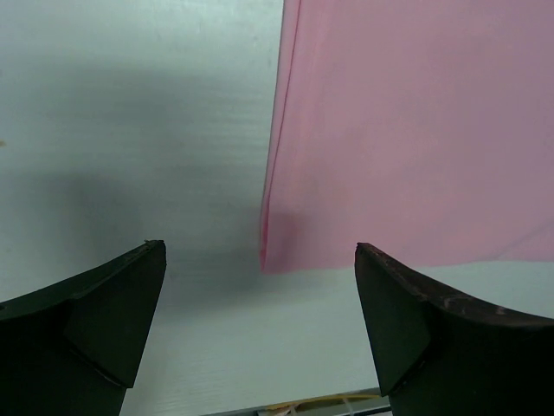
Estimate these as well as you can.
Comparing the point at <373, 191> and the point at <177, 159>, the smaller distance from the camera belongs to the point at <177, 159>.
The image puts the point at <344, 274> at a depth of 9in.
The z-distance from the camera to the point at <495, 131> is 8in.
